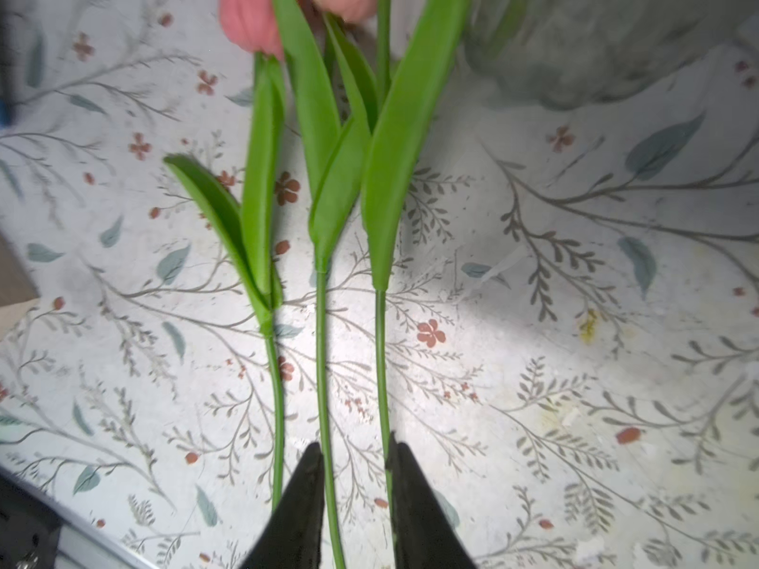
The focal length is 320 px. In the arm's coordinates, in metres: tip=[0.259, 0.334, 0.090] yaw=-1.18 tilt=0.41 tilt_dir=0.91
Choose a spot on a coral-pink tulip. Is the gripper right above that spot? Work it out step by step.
Coral-pink tulip: at (243, 28)
Where the gripper would land: (394, 364)
Offset right in the picture ≈ -0.060 m
Offset up in the picture ≈ 0.141 m
Picture right, in the arm's axes = (cos(yaw), sin(yaw)) = (cos(-1.18), sin(-1.18)) = (0.381, -0.925)
Picture up, in the arm's axes = (-sin(yaw), cos(yaw)) = (0.925, 0.381)
Move = offset right × picture right + offset up × picture up = -0.060 × (0.381, -0.925) + 0.141 × (0.925, 0.381) = (0.108, 0.109) m
New position = tip + move = (0.259, 0.334) + (0.108, 0.109) = (0.367, 0.443) m
Length of the move = √(0.108² + 0.109²) = 0.153 m
Lined up (within 0.02 m)? 0.153 ≥ 0.02, so no
